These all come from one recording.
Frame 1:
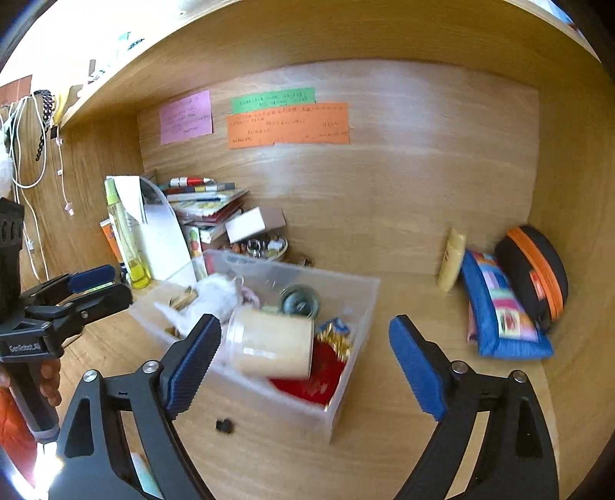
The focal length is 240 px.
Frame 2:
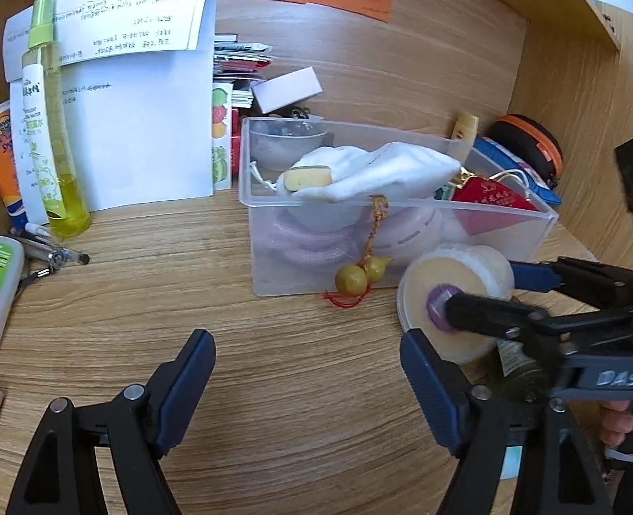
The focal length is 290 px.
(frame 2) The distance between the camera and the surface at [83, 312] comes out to 14 cm.
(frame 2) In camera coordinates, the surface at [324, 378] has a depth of 15 cm.
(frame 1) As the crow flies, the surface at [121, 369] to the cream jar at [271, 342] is 25 cm.
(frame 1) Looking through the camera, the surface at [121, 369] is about 22 cm away.
